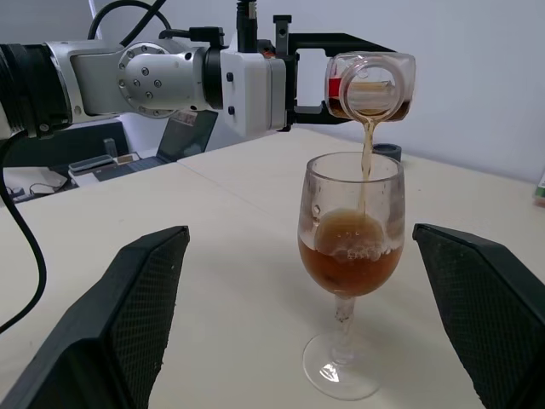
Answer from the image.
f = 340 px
the drink located at (367,158)/the spot at pixel (255,320) closer to camera:
The drink located at (367,158).
front-most of the spot at pixel (199,169), the spot at pixel (392,264):
The spot at pixel (392,264).
farther one between the spot at pixel (250,206) and the spot at pixel (203,94):
The spot at pixel (250,206).
the spot at pixel (235,320) or the spot at pixel (324,230) farther away:
The spot at pixel (235,320).
